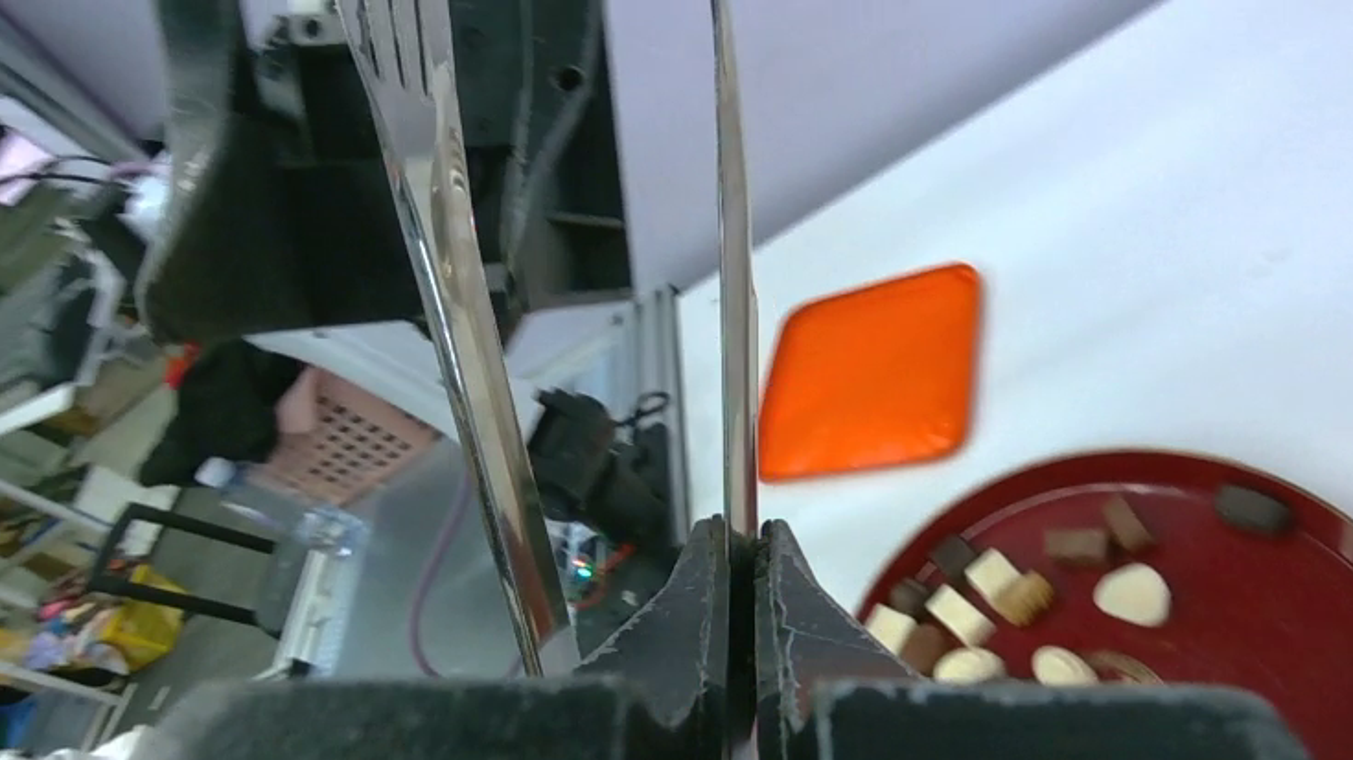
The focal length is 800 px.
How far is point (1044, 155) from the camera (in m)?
0.67
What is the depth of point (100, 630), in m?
2.89
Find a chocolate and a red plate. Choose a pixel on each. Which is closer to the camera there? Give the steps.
Chocolate: at (1129, 532), depth ≈ 43.3 cm
Red plate: at (1307, 624), depth ≈ 38.1 cm
Compare the depths: 38.1 < 43.3
Closer: red plate
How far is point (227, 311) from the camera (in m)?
0.20
